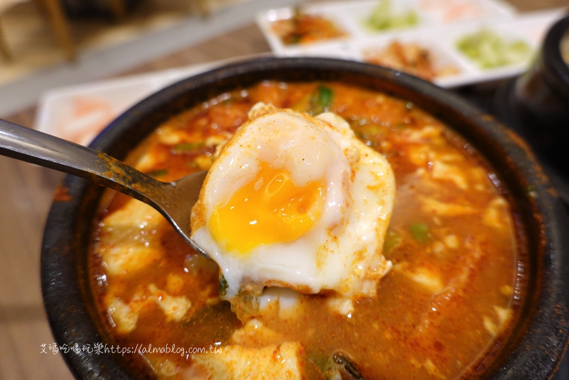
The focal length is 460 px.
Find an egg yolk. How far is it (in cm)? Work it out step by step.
Position in the image: (267, 211)
Endpoints: (212, 234), (323, 188)
Span in the image = sqrt((323 - 212)^2 + (234 - 188)^2) = 120 px
Actual span: about 3.4 cm
Depth = focal length * actual span / span in the image = 460 * 3.4 / 120 = 13.0 cm
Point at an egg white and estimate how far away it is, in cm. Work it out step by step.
Position in the image: (338, 221)
Endpoints: (239, 128), (375, 289)
Span in the image = sqrt((375 - 239)^2 + (289 - 128)^2) = 211 px
Actual span: about 6.1 cm
Depth = focal length * actual span / span in the image = 460 * 6.1 / 211 = 13.3 cm
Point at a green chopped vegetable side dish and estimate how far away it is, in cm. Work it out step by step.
Position in the image: (492, 49)
Endpoints: (456, 44), (529, 54)
Span in the image = sqrt((529 - 456)^2 + (54 - 44)^2) = 74 px
Actual span: about 5.7 cm
Depth = focal length * actual span / span in the image = 460 * 5.7 / 74 = 35.4 cm
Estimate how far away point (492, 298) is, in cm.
13.6
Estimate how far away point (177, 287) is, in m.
0.136
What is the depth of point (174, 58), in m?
0.362
